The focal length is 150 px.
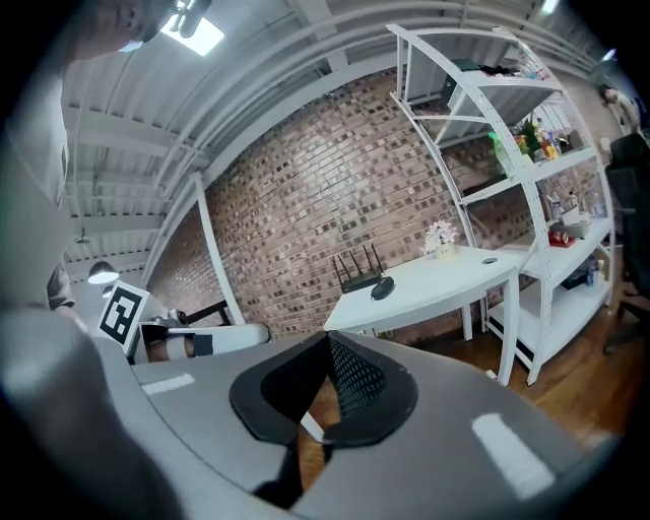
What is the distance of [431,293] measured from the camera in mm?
475

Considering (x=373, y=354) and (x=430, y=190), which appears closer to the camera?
(x=373, y=354)

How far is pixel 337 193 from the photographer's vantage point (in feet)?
3.546

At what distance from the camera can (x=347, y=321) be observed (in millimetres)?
558

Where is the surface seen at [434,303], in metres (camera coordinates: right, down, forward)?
(0.359, 0.157, 0.441)

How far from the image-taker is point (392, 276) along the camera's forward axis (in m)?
0.838

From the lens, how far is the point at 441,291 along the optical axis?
44.5cm

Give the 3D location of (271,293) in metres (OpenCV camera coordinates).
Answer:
(-0.521, 0.346, 1.378)

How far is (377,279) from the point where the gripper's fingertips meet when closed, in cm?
77.7

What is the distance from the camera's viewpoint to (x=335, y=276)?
45.72 inches

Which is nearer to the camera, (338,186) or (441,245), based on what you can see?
(441,245)

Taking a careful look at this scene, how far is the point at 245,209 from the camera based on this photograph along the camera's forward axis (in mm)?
1373

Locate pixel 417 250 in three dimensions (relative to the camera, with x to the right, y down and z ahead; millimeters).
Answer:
(618, -41, 953)

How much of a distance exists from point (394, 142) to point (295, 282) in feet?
4.411

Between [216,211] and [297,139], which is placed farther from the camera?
[216,211]

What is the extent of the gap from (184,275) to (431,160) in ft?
11.215

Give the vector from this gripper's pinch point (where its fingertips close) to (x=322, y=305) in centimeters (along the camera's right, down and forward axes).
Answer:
(-3.0, 35.0, 112.0)

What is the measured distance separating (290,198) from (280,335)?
131.0cm

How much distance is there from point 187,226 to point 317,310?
225.6 centimetres

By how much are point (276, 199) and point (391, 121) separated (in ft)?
3.666

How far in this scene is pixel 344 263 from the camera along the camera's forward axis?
1.127m

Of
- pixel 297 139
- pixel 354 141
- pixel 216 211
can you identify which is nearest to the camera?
pixel 354 141

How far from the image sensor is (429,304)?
1.470 feet

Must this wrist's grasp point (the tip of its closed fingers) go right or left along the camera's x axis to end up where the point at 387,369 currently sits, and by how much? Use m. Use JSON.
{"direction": "right", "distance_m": 0.034}

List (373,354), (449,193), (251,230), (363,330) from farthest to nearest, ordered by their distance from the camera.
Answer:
(251,230)
(449,193)
(363,330)
(373,354)

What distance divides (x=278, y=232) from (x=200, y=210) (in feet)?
3.325

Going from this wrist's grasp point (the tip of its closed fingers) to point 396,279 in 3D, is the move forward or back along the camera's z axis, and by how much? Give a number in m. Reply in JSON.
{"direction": "forward", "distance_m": 0.650}
